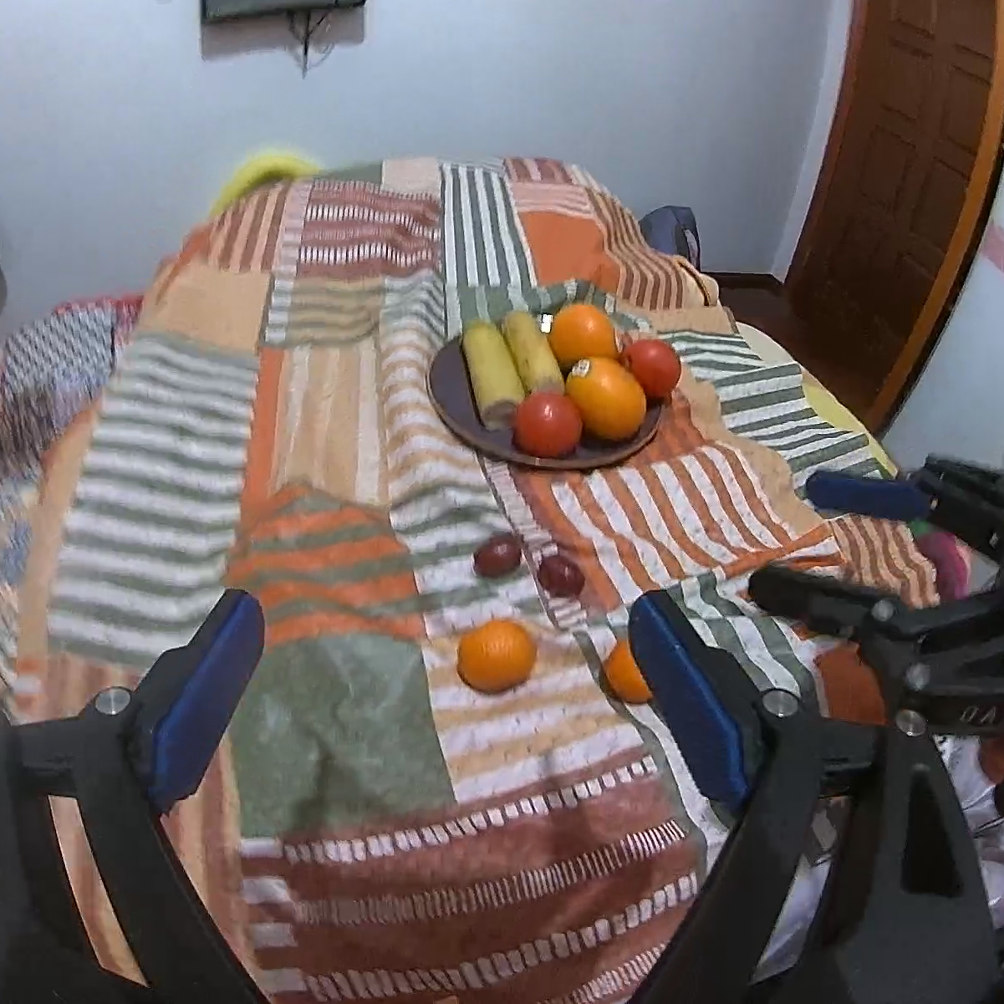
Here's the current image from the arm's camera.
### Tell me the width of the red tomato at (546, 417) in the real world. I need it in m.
0.047

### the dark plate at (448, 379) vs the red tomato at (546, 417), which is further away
dark plate

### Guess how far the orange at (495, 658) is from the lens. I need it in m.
0.223

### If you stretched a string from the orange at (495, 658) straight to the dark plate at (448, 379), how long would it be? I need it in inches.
9.7

